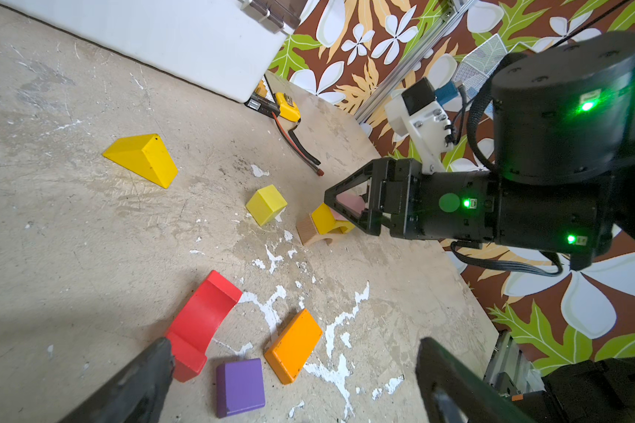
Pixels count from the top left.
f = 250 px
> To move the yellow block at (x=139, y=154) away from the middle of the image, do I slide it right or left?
left
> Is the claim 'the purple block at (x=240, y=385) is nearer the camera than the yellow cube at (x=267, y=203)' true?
yes
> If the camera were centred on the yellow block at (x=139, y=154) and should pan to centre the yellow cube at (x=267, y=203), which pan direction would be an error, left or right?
left
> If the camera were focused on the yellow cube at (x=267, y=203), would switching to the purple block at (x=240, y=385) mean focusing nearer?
yes
